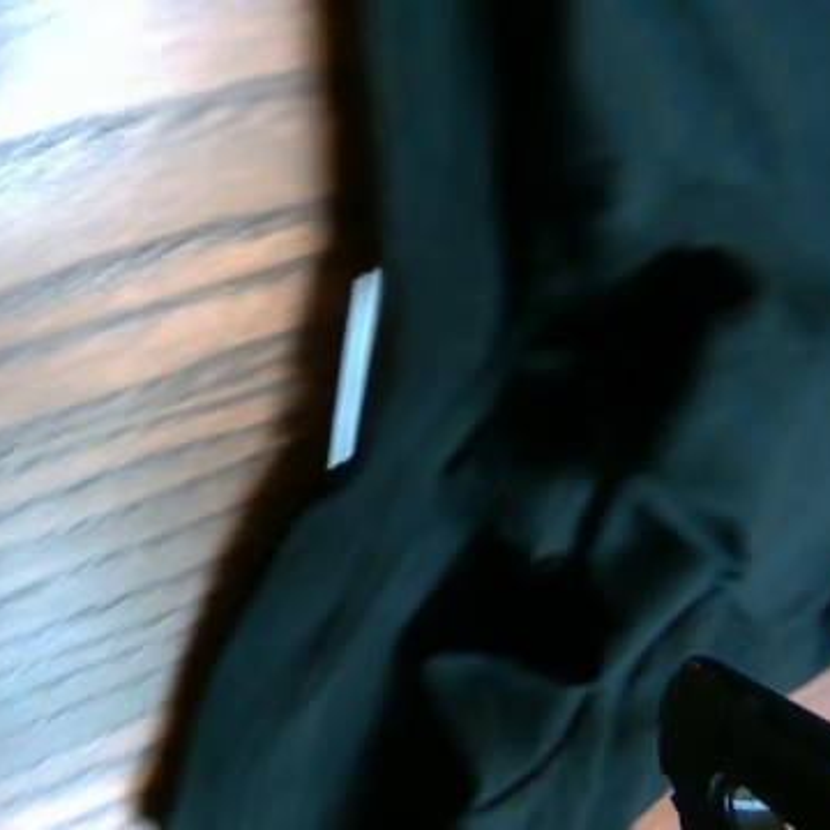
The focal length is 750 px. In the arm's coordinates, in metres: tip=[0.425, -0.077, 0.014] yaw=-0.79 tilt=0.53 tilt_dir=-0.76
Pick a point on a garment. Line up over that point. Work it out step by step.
Garment: pixel (702, 459)
Where the gripper would land: (219, 571)
Error right in the image: about 0.090 m
Error up in the image: about 0.005 m
Image right, in the arm's axes = (cos(yaw), sin(yaw)) = (cos(-0.79), sin(-0.79)) = (0.704, -0.710)
Image up, in the arm's axes = (-sin(yaw), cos(yaw)) = (0.710, 0.704)
Move = error right * image right + error up * image up = 0.090 * (0.704, -0.710) + 0.005 * (0.710, 0.704) = (0.067, -0.060) m
New position = tip + move = (0.425, -0.077) + (0.067, -0.060) = (0.492, -0.137) m
Distance to move = sqrt(0.067^2 + (-0.060)^2) = 0.090 m
Lined up already (within 0.02 m)? 0.090 >= 0.02, so no
